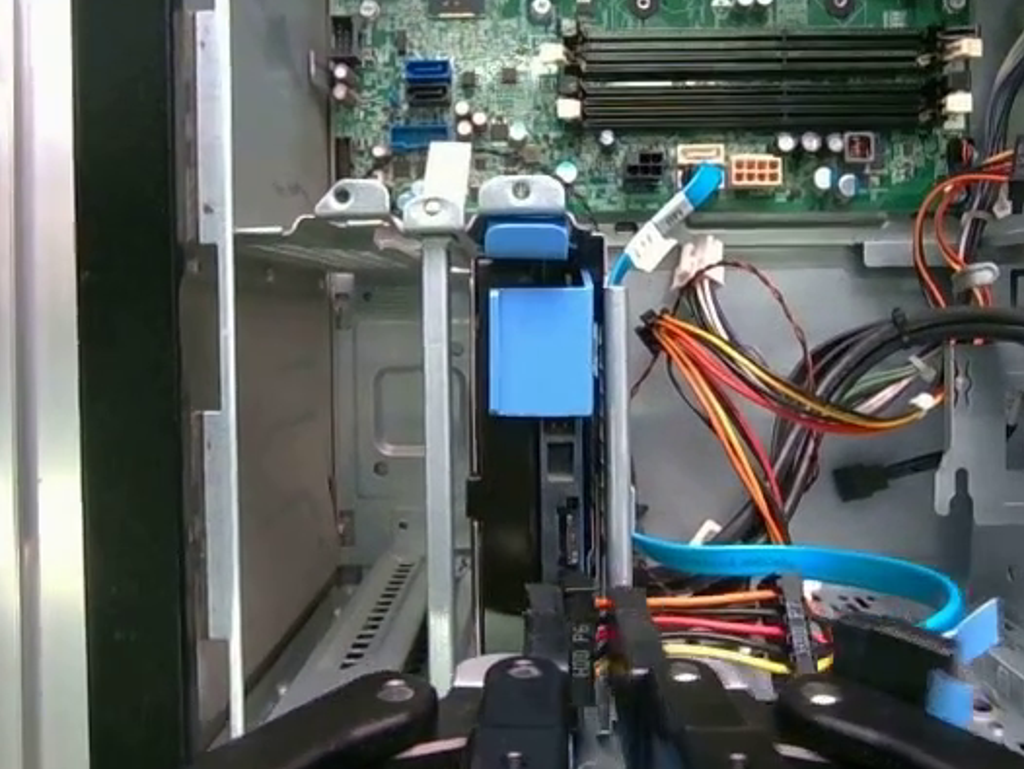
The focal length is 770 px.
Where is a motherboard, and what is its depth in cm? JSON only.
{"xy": [621, 18], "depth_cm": 29.6}
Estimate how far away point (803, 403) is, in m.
0.233
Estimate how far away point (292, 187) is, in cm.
26.3
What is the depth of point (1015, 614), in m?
0.273
